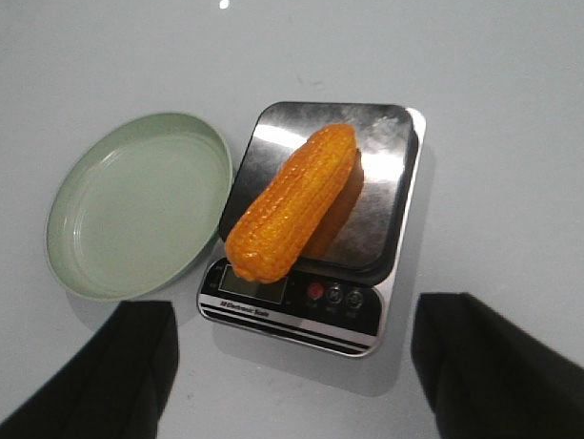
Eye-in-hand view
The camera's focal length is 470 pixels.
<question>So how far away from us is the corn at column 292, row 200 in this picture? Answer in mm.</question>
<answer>Estimated at 317 millimeters.</answer>
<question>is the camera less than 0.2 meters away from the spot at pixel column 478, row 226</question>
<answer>no</answer>
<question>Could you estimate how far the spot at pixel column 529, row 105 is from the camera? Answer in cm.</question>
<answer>Roughly 37.6 centimeters from the viewpoint.</answer>
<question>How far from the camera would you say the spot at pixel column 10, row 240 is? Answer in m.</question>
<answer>Estimated at 0.503 meters.</answer>
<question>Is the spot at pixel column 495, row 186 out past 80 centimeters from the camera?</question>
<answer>no</answer>
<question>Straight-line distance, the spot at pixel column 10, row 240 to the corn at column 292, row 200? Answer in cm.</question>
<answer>I'd say 35.8 centimeters.</answer>
